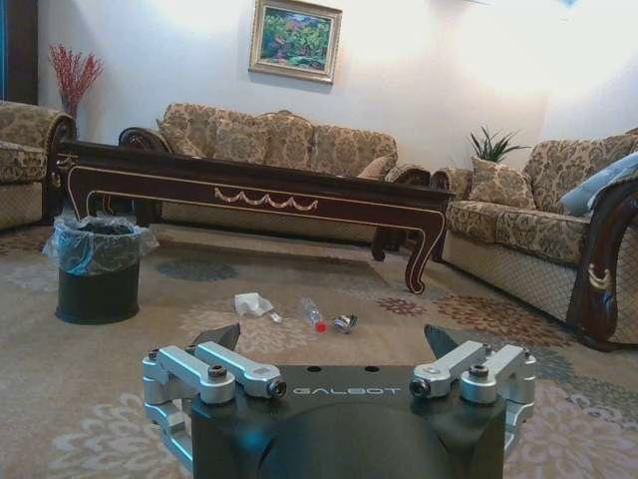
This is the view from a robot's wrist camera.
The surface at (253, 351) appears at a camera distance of 1.08 m.
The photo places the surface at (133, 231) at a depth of 1.23 m.
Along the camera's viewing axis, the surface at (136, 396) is 0.81 m out.
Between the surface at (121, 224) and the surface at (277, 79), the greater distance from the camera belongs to the surface at (277, 79).
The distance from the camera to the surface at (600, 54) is 3.34 m.
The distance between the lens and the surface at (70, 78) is 3.26 m.
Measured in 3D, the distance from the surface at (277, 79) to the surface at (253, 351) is 3.12 m.
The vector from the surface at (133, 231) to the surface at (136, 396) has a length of 0.59 m.
